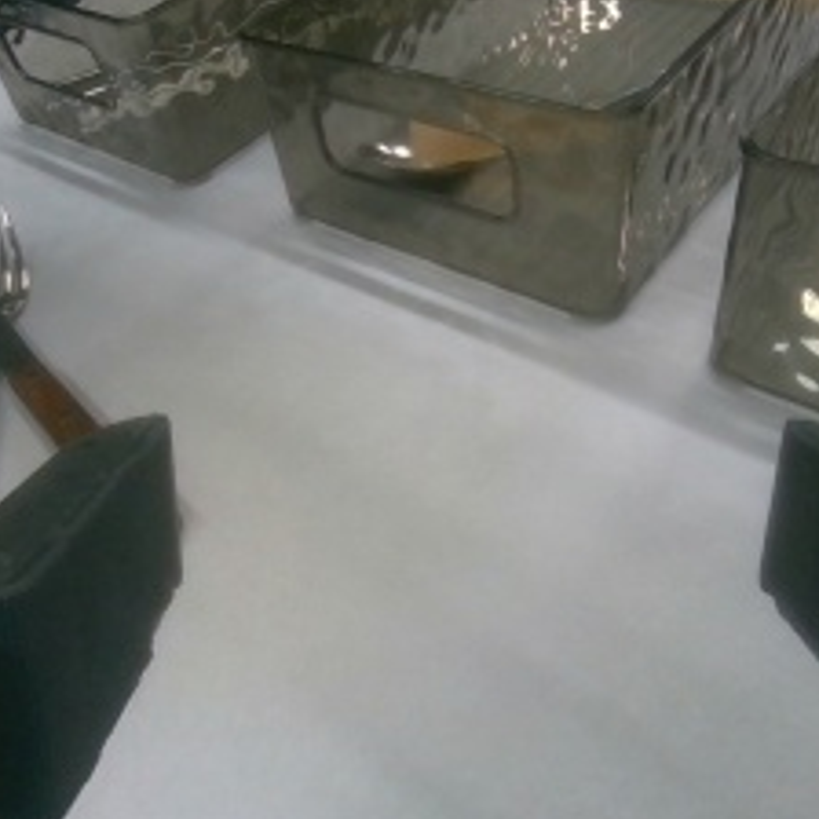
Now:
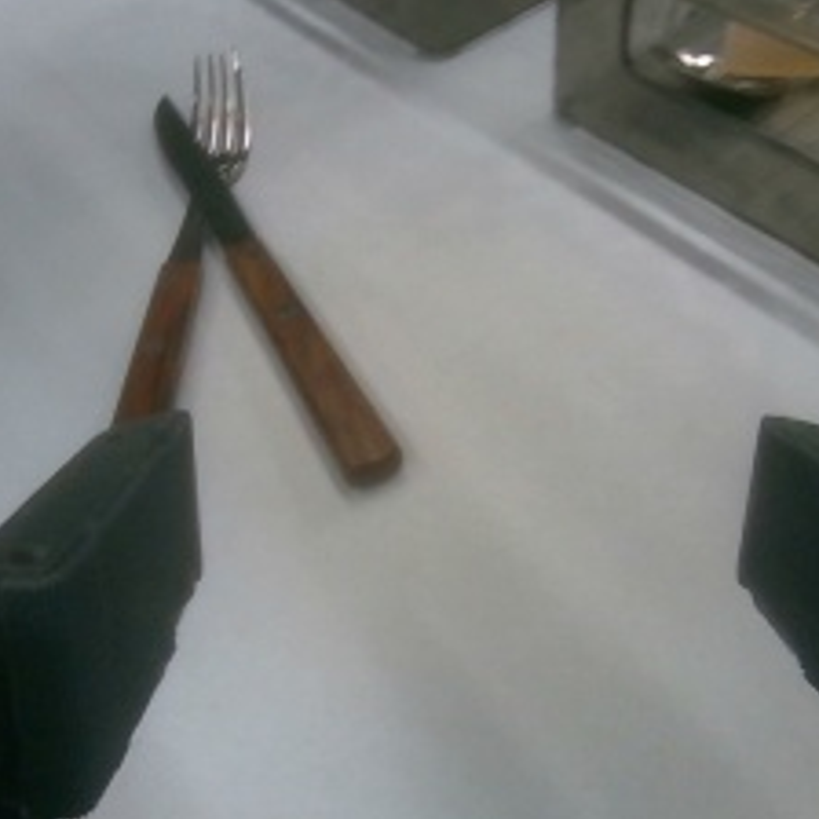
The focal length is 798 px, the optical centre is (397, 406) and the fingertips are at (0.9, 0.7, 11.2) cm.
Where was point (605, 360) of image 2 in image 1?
[352, 402]
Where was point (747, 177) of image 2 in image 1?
[448, 236]
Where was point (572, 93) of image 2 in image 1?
[304, 194]
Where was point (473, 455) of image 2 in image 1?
[246, 502]
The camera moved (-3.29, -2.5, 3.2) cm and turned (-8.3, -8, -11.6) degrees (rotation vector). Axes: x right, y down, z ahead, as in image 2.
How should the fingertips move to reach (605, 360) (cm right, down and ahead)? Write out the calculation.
In image 1: (352, 402)
Lens distortion: small
Without the rotation = (352, 402) rotated by (8.3, 8, 11.6) degrees = (477, 288)
Parallax in x = 477 - 605 = -128 px
Pixels from centre = 477 - 397 = 80 px
Depth = (focal length * move right - pixels from centre * move ahead) / parallax = (798 * (-3.29) - 80 * 3.2) / (-128) = (-2625.42 - 256) / (-128) = -2881.42 / (-128) = 22.5 cm
Right of the camera = (x - centre x) * depth / focal length = (605 - 397) * 22.5 / 798 = 5.9 cm
Down from the camera = (y - centre y) * depth / focal length = (360 - 406) * 22.5 / 798 = -1.3 cm
Offset = (right, down, depth) - fingertips = (5.9, -1.3, 22.5) - (0.9, 0.7, 11.2) = (5.0, -2.0, 11.3) cm
Between the fingers? no
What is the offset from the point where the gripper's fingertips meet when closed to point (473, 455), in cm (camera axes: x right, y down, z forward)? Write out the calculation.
In image 1: (246, 502)
Lens distortion: small
Without the rotation = (246, 502) rotated by (8.3, 8, 11.6) degrees = (355, 365)
Parallax in x = 355 - 473 = -118 px
Pixels from centre = 355 - 397 = -42 px
Depth = (focal length * move right - pixels from centre * move ahead) / parallax = (798 * (-3.29) - (-42) * 3.2) / (-118) = (-2625.42 - (-134.4)) / (-118) = -2491.02 / (-118) = 21.1 cm
Right of the camera = (x - centre x) * depth / focal length = (473 - 397) * 21.1 / 798 = 2.0 cm
Down from the camera = (y - centre y) * depth / focal length = (455 - 406) * 21.1 / 798 = 1.3 cm
Offset = (right, down, depth) - fingertips = (2.0, 1.3, 21.1) - (0.9, 0.7, 11.2) = (1.1, 0.6, 9.9) cm
Between the fingers? no
